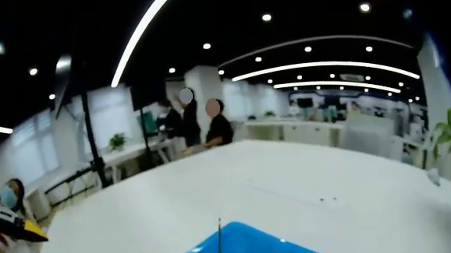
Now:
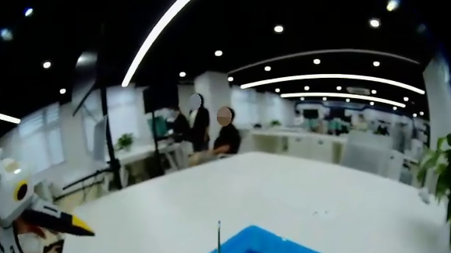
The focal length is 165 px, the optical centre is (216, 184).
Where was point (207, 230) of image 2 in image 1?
[183, 229]
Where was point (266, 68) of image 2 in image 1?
[257, 59]
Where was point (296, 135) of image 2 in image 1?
[292, 124]
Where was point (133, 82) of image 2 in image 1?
[123, 81]
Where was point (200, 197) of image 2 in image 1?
[182, 190]
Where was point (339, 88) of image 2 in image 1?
[332, 76]
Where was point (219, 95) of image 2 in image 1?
[211, 89]
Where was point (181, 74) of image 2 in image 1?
[171, 70]
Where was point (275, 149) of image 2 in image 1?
[271, 138]
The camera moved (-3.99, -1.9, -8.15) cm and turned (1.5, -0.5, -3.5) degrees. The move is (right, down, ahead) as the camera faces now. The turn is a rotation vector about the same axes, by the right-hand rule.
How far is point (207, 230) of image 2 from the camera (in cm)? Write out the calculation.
In image 1: (183, 229)
Lens distortion: small
With the camera's turn undone = (183, 229) rotated by (-1.5, 0.5, 3.5) degrees = (181, 232)
Disparity in x = 181 - 207 = -26 px
Pixels from centre = 181 - 216 = -35 px
Depth = (focal length · move right - pixels from centre · move ahead) / disparity = (165 · (-3.99) - (-35) · (-8.15)) / (-26) = (-658.35 - 285.25) / (-26) = -943.6 / (-26) = 36.3 cm
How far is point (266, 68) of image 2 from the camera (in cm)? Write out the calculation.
In image 1: (257, 59)
Lens distortion: too large to triangulate
Depth ≈ 331.5 cm
